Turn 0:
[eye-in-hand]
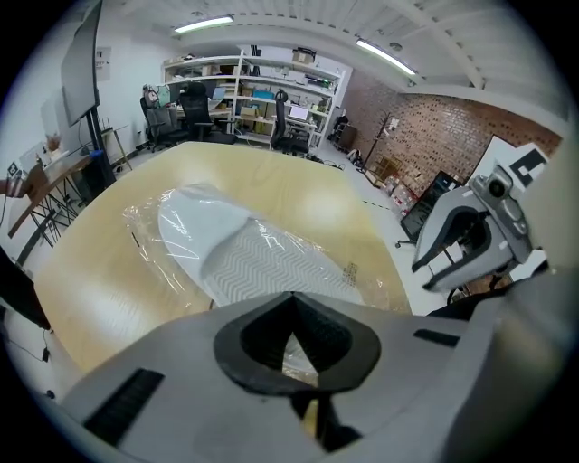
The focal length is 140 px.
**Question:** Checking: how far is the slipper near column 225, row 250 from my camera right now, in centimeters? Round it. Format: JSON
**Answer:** {"value_cm": 15}

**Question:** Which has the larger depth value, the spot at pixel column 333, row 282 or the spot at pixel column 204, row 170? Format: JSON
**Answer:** {"value": "spot at pixel column 204, row 170"}

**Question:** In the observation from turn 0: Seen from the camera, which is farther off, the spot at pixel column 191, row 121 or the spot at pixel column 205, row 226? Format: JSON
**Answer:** {"value": "spot at pixel column 191, row 121"}

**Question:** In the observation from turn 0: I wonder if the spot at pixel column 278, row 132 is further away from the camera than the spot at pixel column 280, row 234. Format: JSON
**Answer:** {"value": true}

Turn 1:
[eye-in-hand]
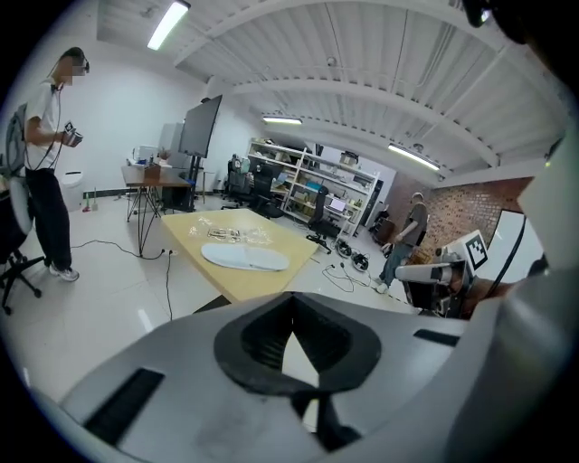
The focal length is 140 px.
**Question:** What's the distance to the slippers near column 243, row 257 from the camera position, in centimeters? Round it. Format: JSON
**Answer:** {"value_cm": 43}

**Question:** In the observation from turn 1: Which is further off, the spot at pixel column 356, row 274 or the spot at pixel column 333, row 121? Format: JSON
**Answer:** {"value": "spot at pixel column 333, row 121"}

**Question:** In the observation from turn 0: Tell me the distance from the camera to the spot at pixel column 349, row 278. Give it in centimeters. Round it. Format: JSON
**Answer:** {"value_cm": 16}

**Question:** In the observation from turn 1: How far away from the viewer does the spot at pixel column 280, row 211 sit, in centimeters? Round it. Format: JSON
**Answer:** {"value_cm": 248}

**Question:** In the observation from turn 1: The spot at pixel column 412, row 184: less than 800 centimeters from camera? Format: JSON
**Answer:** {"value": true}

